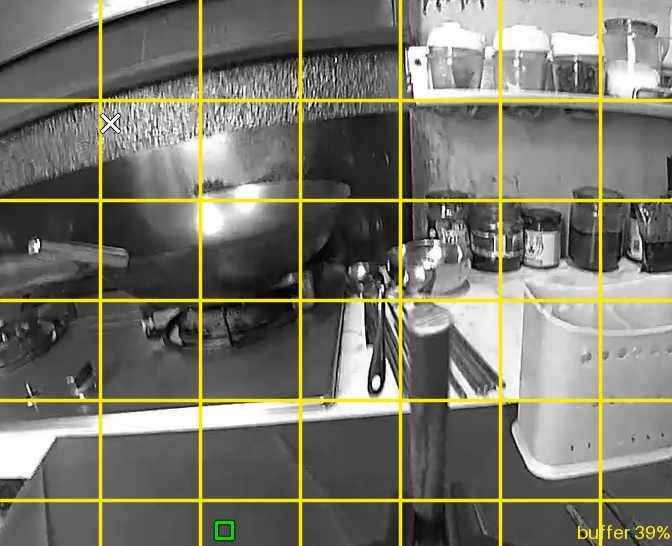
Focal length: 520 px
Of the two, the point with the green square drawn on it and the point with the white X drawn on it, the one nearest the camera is the point with the green square drawn on it.
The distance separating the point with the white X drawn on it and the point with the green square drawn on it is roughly 73.3 cm.
